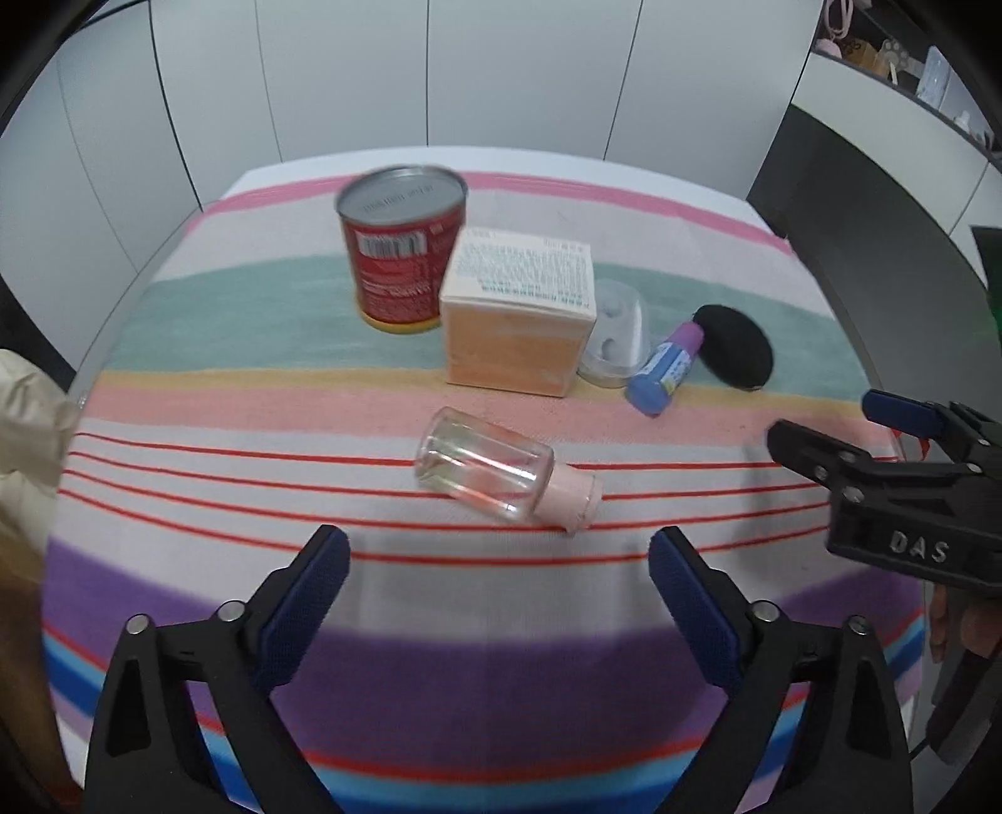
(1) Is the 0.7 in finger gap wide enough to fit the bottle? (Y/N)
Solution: N
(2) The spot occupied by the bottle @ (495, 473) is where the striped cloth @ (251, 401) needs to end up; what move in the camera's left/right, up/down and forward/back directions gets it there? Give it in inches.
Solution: 4.4 in to the right, then 1.0 in down, then 1.0 in back
